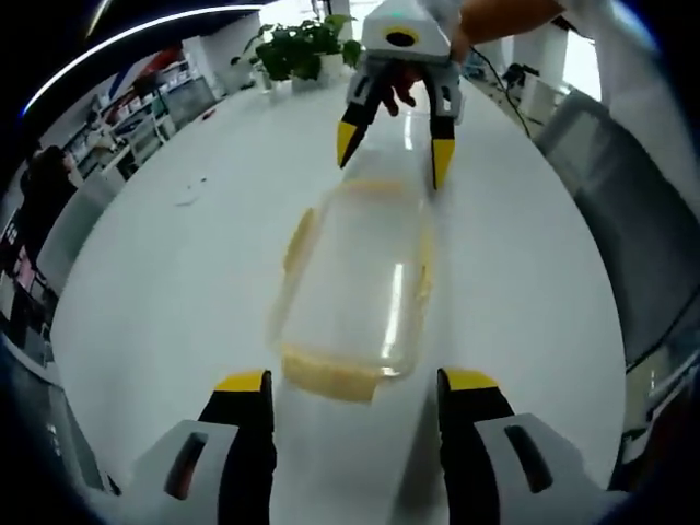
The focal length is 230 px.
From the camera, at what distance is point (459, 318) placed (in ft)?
0.514

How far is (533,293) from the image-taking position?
158 millimetres

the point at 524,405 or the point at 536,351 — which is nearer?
the point at 524,405

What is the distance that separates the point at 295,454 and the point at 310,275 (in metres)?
0.141

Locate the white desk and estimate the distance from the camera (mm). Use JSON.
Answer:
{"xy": [197, 273], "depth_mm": 203}

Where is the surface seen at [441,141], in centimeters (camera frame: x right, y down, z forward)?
(7.7, -10.9, 17.8)

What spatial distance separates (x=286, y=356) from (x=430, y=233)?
15.9cm

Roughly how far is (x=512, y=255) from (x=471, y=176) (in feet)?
0.396

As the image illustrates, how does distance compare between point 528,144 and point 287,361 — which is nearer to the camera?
point 287,361

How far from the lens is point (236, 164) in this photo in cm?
32.1

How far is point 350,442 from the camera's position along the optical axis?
117mm

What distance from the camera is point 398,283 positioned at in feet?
0.582

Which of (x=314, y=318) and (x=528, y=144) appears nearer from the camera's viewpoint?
(x=314, y=318)

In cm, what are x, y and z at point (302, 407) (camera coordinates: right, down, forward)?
(-3.6, 9.7, 13.2)

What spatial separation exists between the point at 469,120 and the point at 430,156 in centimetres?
20.7

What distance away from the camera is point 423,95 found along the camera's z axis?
45.8 cm

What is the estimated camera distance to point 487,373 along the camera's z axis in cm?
13.1

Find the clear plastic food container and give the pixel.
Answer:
(356,290)

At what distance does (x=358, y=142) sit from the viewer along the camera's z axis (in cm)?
21.2
